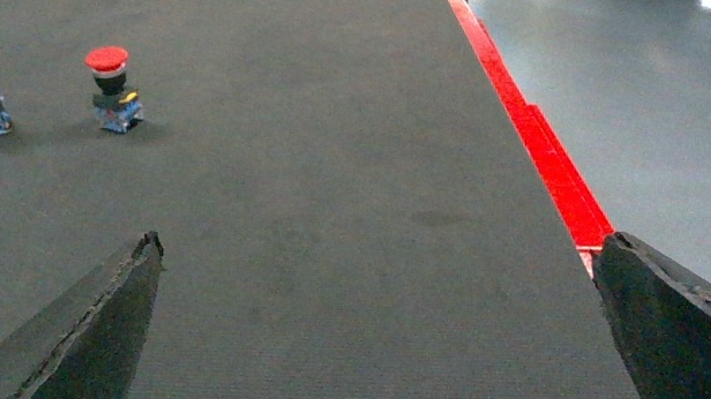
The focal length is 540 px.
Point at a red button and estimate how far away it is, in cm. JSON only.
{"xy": [105, 59], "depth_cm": 50.3}
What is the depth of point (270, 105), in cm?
59.3
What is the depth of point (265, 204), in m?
0.447
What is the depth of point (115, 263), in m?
0.088
